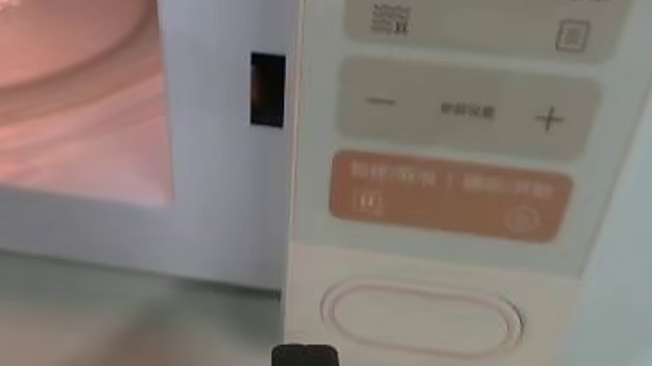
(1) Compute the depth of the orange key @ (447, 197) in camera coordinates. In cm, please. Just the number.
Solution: 17.9
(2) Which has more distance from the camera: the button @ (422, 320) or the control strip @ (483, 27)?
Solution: button
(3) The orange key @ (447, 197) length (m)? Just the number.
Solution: 0.059
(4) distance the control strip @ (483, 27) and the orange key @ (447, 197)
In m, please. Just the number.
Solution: 0.048
